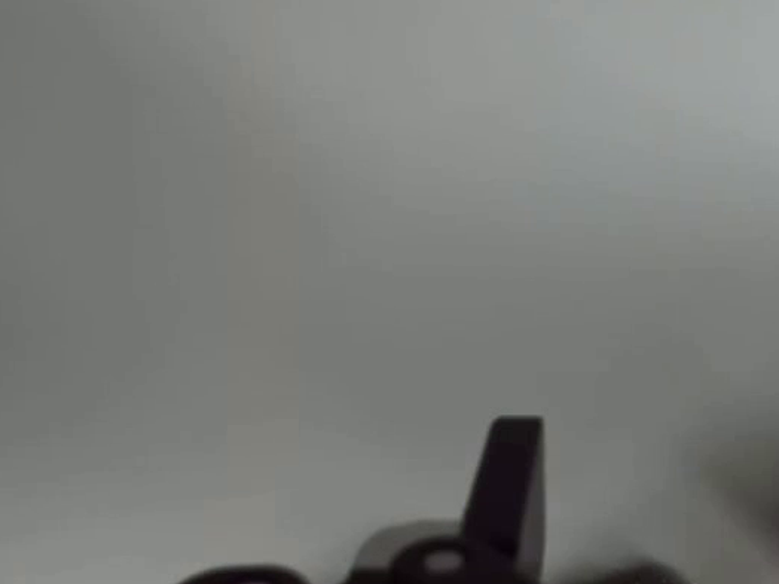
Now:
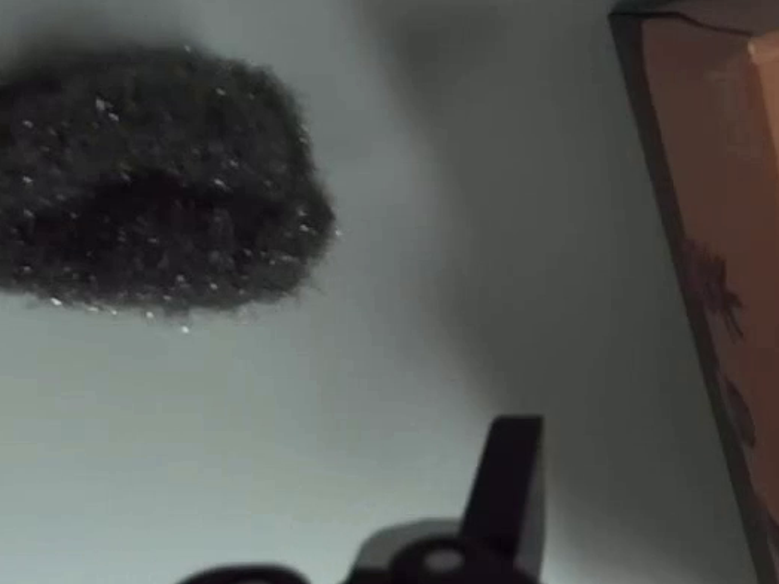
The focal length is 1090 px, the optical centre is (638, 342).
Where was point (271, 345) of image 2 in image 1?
out of view
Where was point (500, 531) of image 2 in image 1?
on the gripper
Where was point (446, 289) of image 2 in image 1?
out of view
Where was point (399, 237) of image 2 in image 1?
out of view
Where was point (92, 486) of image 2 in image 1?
out of view
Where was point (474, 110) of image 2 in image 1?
out of view
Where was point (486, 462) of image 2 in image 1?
on the gripper
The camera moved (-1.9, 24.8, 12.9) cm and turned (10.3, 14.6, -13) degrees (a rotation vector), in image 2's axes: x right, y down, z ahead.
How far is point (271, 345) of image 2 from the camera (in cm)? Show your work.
In image 1: out of view, so can't triangulate
Depth by eye ≈ 34.3 cm
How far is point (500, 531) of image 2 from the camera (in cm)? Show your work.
In image 1: it moves with the camera, so can't triangulate
Depth by eye ≈ 12.6 cm
